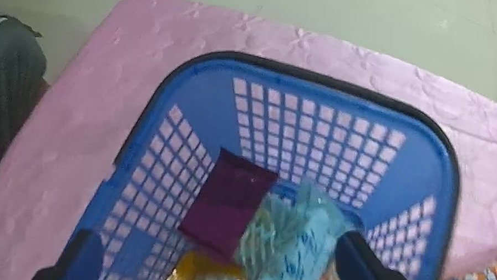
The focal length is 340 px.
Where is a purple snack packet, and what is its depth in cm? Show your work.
Location: (225, 206)
Edge pixels: (202, 251), (249, 162)
Size in pixels = sqrt((249 - 202)**2 + (251 - 162)**2) = 101 px
Physical size ~ 7.4 cm
Depth = focal length * physical size / size in pixels = 340 * 7.4 / 101 = 24.9 cm
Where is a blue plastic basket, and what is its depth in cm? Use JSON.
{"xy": [447, 176], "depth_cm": 14.5}
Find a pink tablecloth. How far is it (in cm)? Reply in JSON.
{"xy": [162, 37], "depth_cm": 39.1}
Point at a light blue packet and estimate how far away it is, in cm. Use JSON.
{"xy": [295, 254], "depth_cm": 19.5}
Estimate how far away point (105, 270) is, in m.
0.20
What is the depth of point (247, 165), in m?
0.25
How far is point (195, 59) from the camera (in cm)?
20.5
